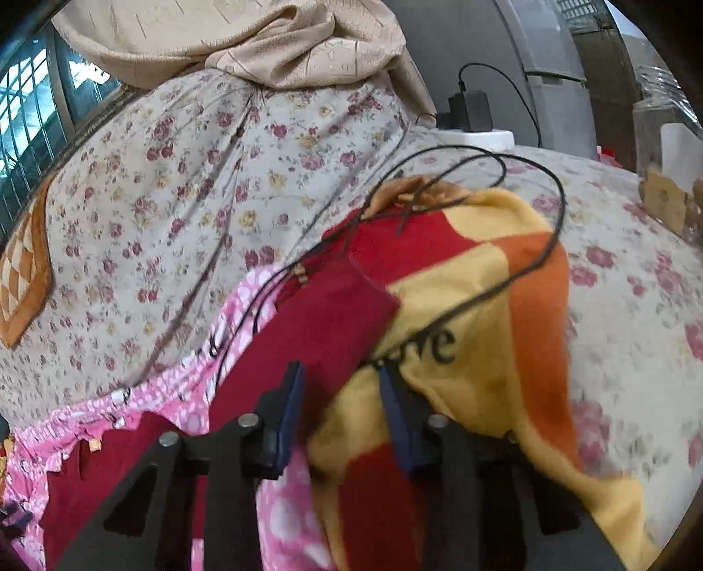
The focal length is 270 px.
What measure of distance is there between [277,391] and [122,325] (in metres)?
0.406

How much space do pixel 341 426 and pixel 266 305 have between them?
14.7 centimetres

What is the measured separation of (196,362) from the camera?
31.1cm

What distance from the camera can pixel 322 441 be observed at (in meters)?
0.110

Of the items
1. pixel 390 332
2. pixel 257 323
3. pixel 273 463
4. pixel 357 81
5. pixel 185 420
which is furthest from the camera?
pixel 357 81

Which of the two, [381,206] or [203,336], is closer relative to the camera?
[381,206]

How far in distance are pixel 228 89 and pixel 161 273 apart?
0.317 m

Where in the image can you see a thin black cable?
(531, 160)

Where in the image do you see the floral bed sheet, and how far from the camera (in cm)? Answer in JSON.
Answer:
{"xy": [184, 211], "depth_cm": 34.8}

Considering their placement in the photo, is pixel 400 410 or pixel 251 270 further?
pixel 251 270

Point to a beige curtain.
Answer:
(247, 43)

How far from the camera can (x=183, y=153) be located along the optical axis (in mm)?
323

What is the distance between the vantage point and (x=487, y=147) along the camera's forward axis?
0.943 ft

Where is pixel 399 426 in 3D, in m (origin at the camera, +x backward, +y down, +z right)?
(-0.079, 0.041, 0.019)

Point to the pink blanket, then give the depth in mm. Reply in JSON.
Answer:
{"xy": [175, 395], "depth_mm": 310}

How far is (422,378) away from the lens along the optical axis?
10.0 centimetres

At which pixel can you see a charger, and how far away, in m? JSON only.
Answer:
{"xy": [470, 110], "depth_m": 0.282}

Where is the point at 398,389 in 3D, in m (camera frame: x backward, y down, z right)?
(-0.092, 0.032, 0.021)

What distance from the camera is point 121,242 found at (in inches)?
13.07

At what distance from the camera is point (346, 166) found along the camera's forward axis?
0.362m

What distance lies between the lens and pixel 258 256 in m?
0.336

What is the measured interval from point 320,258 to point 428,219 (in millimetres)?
102
